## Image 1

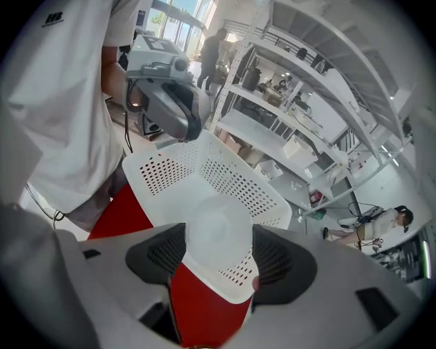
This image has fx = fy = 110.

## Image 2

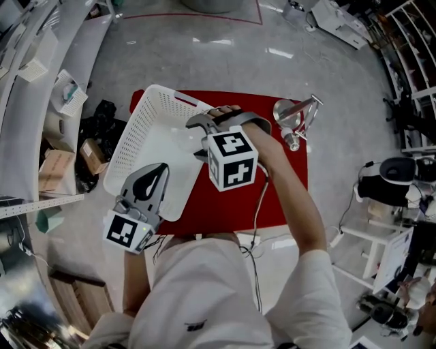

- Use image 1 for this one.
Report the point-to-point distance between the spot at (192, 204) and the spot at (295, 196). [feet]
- 6 feet
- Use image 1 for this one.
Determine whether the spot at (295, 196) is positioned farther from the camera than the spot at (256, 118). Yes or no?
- no
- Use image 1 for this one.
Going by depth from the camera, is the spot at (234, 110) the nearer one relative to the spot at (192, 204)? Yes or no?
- no
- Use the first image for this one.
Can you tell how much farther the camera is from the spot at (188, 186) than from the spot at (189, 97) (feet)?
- 1 foot
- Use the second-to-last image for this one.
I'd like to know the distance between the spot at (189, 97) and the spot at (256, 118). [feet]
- 11 feet
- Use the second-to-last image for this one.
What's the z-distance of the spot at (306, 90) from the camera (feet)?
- 13 feet
